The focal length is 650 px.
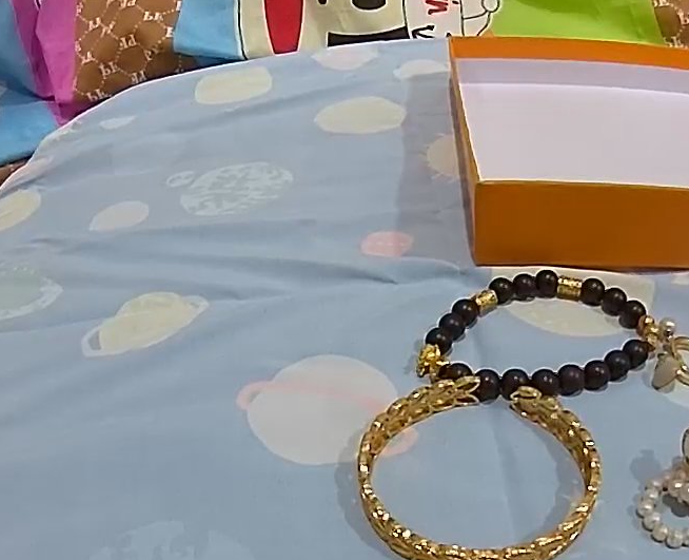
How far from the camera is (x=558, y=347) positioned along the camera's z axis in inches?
7.40

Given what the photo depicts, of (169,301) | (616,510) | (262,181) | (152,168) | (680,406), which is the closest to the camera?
(616,510)

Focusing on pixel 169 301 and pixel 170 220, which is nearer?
pixel 169 301

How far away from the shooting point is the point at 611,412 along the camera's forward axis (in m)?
0.16

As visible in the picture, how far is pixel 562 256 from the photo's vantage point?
0.700ft

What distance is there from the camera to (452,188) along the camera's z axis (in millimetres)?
275

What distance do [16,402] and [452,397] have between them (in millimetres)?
143

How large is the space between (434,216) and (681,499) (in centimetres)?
15.0

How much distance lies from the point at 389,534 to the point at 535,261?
115 mm

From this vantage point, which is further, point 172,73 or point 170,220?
point 172,73

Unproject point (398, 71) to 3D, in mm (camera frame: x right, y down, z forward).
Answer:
(33, -138, 410)

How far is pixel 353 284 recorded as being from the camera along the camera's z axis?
0.737ft

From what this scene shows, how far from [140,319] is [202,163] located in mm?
123

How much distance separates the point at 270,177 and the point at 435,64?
0.18 metres

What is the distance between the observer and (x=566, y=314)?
0.20m

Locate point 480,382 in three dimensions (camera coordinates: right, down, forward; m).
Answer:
(0.037, 0.027, 0.173)

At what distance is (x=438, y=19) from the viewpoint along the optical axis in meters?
0.50

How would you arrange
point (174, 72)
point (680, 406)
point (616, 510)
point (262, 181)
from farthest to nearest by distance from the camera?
point (174, 72) > point (262, 181) > point (680, 406) > point (616, 510)

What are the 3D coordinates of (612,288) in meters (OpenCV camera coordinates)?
(0.086, 0.000, 0.198)

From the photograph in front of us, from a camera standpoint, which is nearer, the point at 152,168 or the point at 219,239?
the point at 219,239

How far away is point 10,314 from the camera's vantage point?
0.24 m

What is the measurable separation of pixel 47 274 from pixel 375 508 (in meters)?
0.19

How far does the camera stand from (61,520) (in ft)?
0.51
